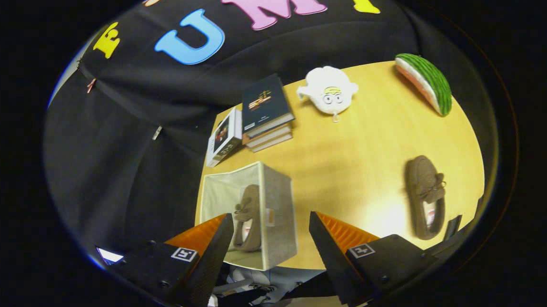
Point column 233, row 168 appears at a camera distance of 0.61 metres.
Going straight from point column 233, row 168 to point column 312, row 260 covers 0.48 metres.
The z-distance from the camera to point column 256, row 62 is 0.61 metres.
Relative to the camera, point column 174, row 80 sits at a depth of 0.64 metres.
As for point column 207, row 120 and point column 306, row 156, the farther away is point column 207, row 120.
